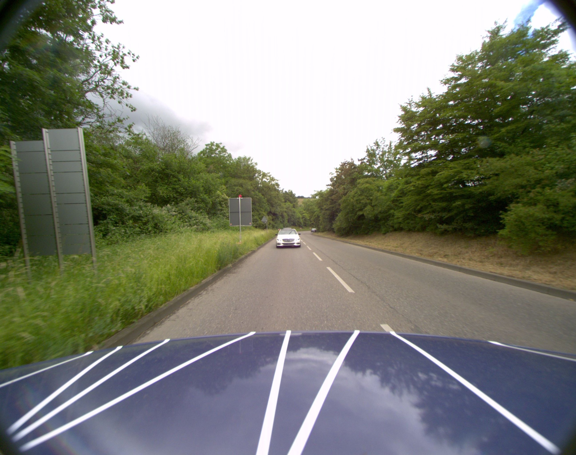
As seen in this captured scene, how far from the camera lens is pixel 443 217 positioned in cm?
926

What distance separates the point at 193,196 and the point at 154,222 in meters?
8.90

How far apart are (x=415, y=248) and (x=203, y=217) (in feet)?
63.8

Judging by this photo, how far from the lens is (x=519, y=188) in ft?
19.8

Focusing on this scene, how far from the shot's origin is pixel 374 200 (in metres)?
17.2

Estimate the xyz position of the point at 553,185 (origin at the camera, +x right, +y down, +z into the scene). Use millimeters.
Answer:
(7467, -1251, 5726)

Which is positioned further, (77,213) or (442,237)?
(442,237)

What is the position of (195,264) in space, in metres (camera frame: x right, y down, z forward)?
(-2.96, 1.09, 6.37)

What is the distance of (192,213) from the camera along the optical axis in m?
21.9

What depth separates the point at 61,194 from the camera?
400cm

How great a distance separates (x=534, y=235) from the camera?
5.66 m

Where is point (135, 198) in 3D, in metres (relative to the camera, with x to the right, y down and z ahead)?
(-11.06, -2.26, 14.53)

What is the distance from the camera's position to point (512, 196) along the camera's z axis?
6910 millimetres

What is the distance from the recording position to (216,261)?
22.5 ft

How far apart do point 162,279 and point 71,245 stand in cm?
188

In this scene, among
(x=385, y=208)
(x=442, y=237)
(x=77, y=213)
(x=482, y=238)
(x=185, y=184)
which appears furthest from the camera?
(x=185, y=184)

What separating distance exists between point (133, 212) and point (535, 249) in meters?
20.8

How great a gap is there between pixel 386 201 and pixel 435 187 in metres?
7.12

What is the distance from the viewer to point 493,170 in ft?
20.4

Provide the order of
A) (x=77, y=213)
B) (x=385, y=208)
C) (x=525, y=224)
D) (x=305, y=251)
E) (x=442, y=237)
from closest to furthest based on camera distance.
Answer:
(x=77, y=213) < (x=525, y=224) < (x=442, y=237) < (x=305, y=251) < (x=385, y=208)

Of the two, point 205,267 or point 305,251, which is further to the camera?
point 305,251

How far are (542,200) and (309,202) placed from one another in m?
46.4

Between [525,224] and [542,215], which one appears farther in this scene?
[525,224]
